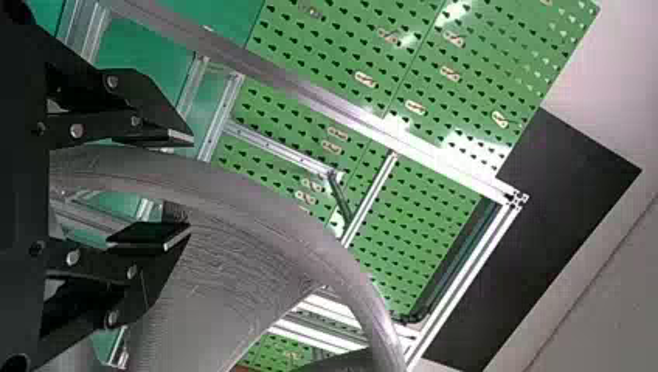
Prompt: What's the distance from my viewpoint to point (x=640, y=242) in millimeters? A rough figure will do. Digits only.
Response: 1530

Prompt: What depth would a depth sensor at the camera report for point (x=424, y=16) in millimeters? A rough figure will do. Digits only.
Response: 1065

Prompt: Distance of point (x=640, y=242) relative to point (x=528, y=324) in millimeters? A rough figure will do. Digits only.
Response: 628

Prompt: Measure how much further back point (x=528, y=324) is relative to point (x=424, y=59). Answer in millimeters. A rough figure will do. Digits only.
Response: 544

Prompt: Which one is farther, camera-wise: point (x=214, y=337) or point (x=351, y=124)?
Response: point (x=351, y=124)

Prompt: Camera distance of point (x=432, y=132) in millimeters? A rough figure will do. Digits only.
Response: 1182

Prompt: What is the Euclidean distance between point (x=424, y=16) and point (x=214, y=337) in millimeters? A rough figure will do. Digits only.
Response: 1147

